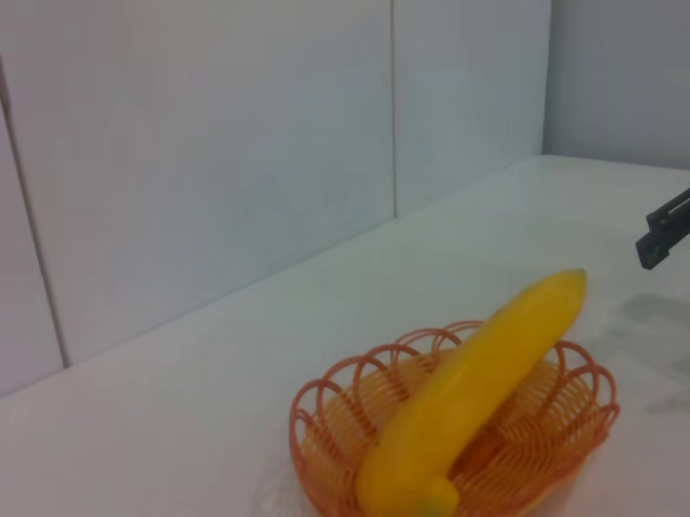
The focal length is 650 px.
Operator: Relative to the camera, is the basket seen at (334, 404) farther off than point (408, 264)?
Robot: No.
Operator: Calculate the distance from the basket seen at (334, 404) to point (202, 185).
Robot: About 9.5 inches.
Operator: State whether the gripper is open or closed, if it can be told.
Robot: Can't tell; only one tip shows.
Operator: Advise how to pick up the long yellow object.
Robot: Grasp gently across its middle.
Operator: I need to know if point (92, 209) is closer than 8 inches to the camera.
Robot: No.
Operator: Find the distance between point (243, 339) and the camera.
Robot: About 19.1 inches.
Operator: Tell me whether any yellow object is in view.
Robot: Yes, there is a long yellow object in view.
